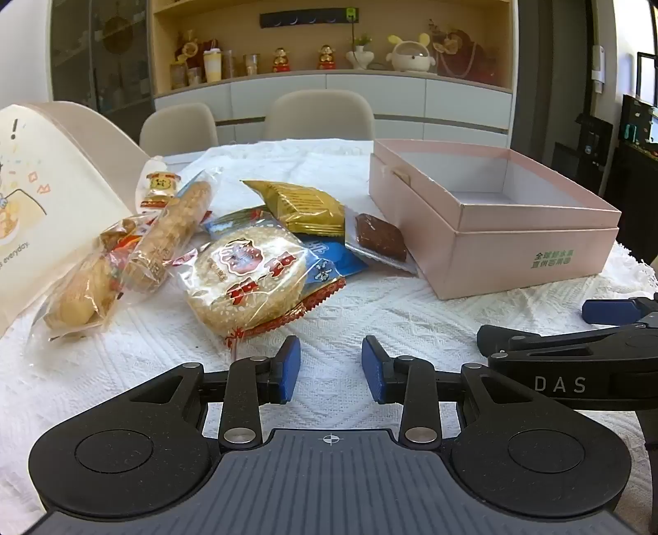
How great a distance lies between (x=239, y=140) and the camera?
4.113ft

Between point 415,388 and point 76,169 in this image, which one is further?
point 76,169

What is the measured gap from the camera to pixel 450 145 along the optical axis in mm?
325

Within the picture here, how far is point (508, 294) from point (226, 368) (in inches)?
7.49

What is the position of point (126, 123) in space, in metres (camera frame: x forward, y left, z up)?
(1.240, 1.077, 0.784)

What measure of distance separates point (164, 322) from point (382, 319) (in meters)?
0.141

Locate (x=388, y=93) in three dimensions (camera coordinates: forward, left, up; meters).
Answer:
(1.116, -0.248, 0.739)

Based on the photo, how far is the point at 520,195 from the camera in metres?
0.323

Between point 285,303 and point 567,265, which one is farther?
point 567,265

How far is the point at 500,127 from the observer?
112.9 cm

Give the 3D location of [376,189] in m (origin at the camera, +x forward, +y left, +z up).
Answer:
(0.313, -0.050, 0.085)

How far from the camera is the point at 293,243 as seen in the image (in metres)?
0.180

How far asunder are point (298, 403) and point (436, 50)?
1.610 metres

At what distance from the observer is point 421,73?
107.2cm

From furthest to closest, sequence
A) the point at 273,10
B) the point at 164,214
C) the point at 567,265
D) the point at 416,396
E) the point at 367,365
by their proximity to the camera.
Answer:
the point at 273,10
the point at 164,214
the point at 567,265
the point at 367,365
the point at 416,396

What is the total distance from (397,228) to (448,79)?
1.200 metres

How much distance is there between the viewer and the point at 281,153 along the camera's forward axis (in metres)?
0.519

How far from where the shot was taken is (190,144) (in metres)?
1.149

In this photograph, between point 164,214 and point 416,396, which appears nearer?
point 416,396

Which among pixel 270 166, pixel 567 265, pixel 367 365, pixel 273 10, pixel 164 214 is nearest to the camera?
pixel 367 365

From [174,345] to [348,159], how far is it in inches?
15.58

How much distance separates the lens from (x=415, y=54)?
1117 mm

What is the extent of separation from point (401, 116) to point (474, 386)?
1320 millimetres
